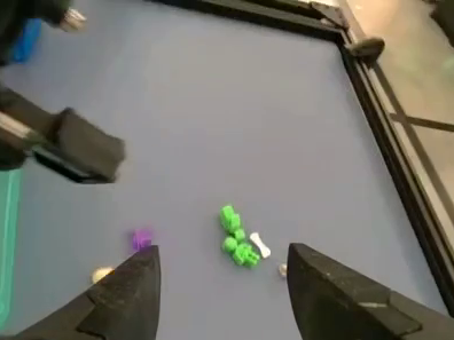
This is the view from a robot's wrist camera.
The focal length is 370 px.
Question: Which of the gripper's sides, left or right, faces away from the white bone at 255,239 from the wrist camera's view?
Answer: Left.

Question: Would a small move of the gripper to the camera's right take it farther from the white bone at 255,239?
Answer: No.

